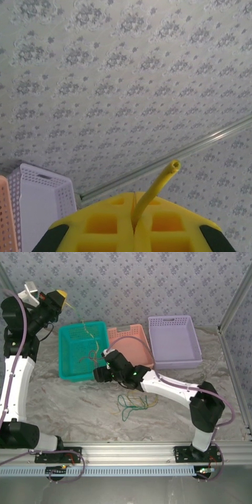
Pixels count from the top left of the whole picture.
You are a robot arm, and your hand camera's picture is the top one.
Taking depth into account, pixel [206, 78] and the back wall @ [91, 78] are 34.1 cm apart.
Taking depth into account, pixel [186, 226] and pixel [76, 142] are 63.4 cm apart.
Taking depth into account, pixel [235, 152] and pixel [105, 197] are 62.8 cm apart.
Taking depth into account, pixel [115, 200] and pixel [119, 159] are 77.5 cm apart.
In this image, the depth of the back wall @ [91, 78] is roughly 48.4 cm.
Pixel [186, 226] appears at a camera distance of 6.2 cm.
